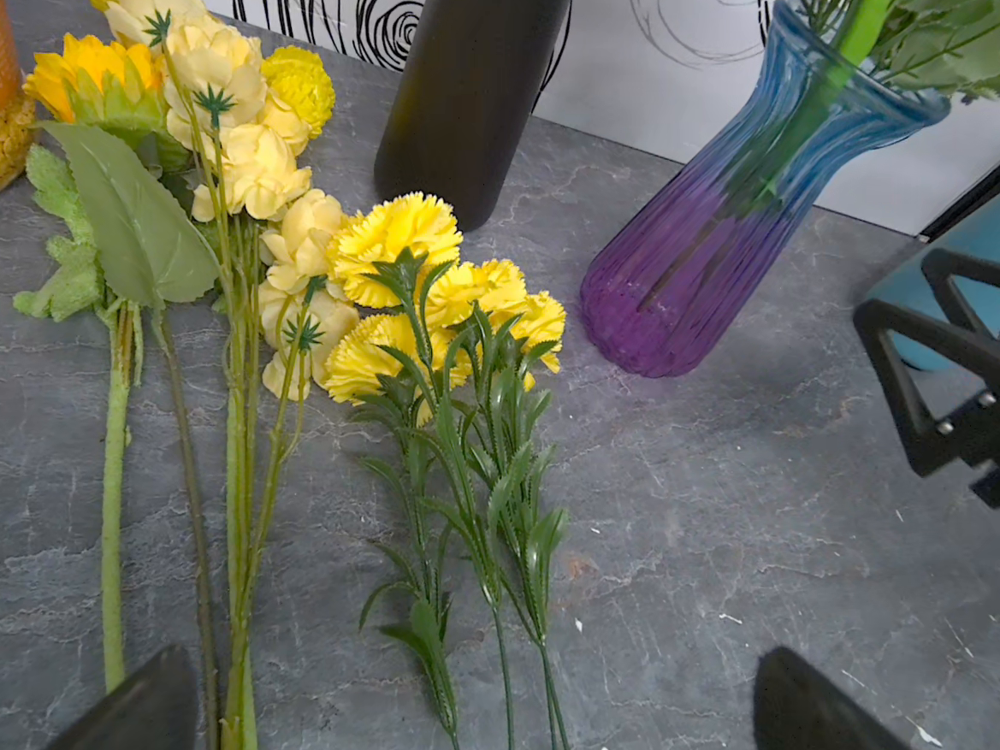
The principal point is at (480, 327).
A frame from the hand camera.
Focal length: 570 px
Q: Locate the vase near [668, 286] relative to the gripper fingertips. Express the answer as x, y, z in metres on the camera axes x right, y up, z backward.
A: [0.124, 0.083, -0.279]
